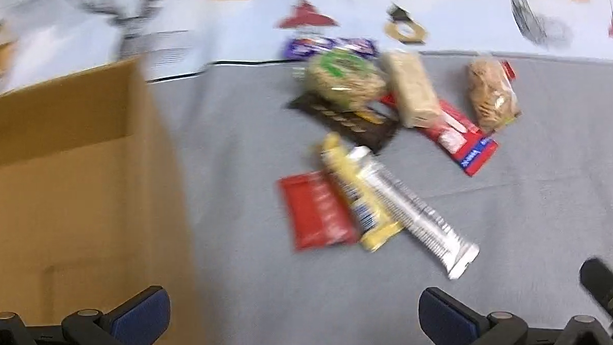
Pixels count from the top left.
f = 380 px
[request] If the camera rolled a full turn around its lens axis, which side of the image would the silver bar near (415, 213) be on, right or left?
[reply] Right.
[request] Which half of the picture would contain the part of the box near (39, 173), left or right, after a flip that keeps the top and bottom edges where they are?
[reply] Right.
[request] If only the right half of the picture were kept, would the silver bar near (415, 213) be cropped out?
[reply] No.
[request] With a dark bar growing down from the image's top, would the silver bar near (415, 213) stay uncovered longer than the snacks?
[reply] Yes.
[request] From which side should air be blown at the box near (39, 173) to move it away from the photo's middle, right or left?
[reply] Right.
